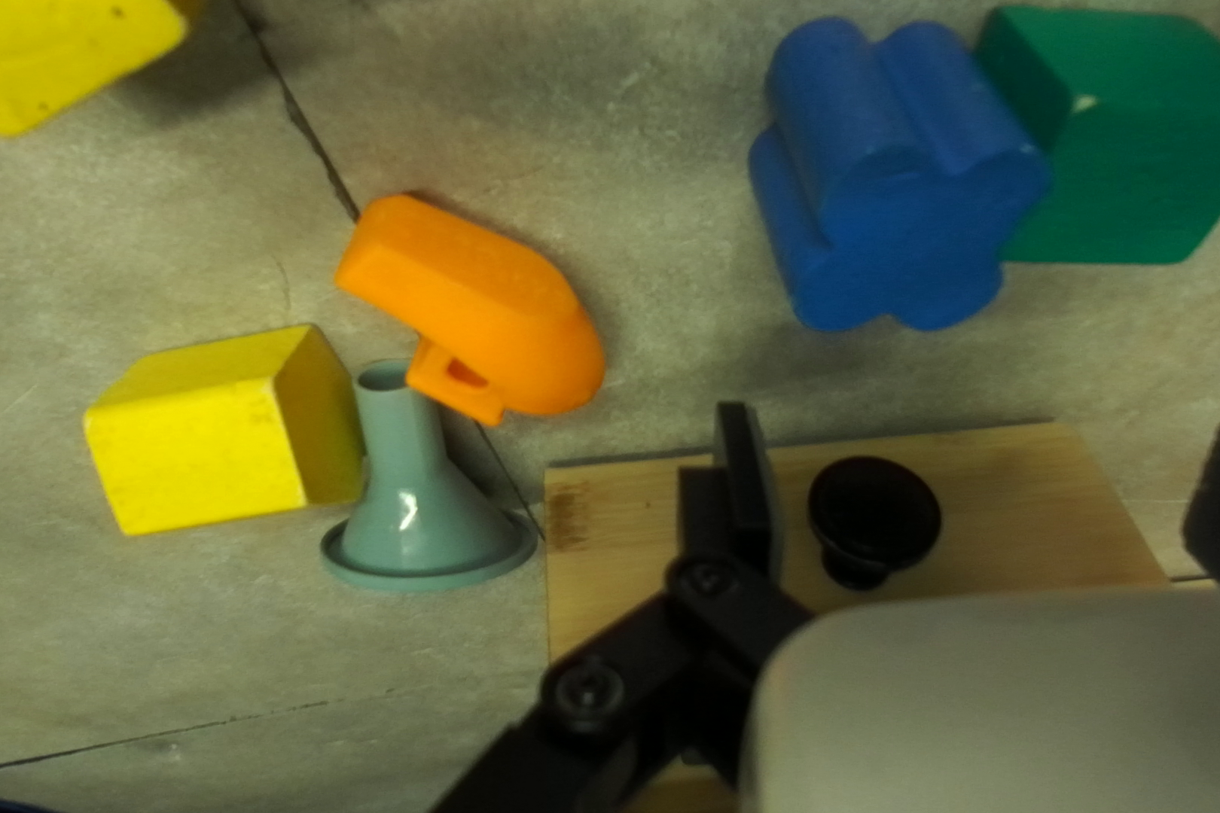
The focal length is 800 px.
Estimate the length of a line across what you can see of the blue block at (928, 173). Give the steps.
True span ≈ 5.1 cm
Opposite edges: (751, 173), (1049, 173)
Span in the image = 1049 - 751 = 298 px
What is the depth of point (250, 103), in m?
0.138
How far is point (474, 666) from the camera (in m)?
0.329
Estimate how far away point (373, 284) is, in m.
0.143
